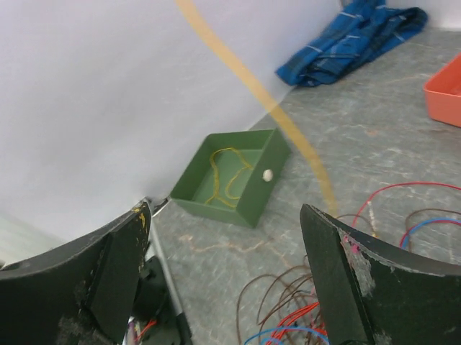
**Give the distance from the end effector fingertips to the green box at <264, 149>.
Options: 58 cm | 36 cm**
36 cm

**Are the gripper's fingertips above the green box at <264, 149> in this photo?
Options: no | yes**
no

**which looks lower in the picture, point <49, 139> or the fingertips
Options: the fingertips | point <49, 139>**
the fingertips

